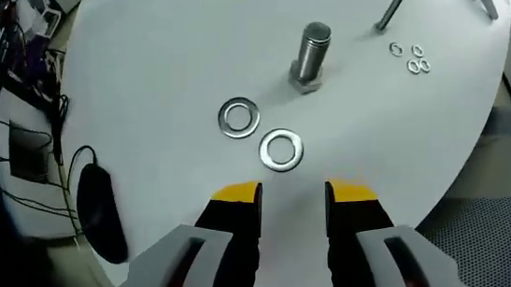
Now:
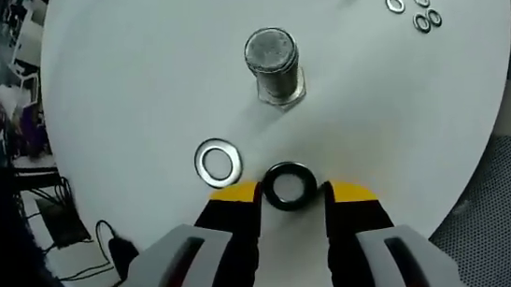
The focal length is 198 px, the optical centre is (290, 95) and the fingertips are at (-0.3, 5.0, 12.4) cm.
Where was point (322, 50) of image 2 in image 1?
[338, 65]
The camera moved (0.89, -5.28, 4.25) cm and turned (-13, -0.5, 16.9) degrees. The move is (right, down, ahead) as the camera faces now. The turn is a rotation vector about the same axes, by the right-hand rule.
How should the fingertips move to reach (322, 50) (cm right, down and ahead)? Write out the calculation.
Same point in image 1: (338, 65)
Lens distortion: small
With the camera's turn undone = (338, 65) rotated by (13, 0.5, -16.9) degrees = (325, 3)
Shift in y = 3 − 50 = -47 px
Pixels from centre = 3 − 95 = -92 px
Depth = (focal length × move down − pixels from centre × move ahead) / shift = (198 × (-5.28) − (-92) × 4.25) / (-47) = (-1045.44 − (-391)) / (-47) = -654.44 / (-47) = 13.9 cm
Right of the camera = (x − centre x) × depth / focal length = (322 − 290) × 13.9 / 198 = 2.2 cm
Down from the camera = (y − centre y) × depth / focal length = (50 − 95) × 13.9 / 198 = -3.2 cm
Offset = (right, down, depth) − fingertips = (2.2, -3.2, 13.9) − (-0.3, 5.0, 12.4) = (2.5, -8.2, 1.5) cm
Would the fingertips close on that exact spot? no
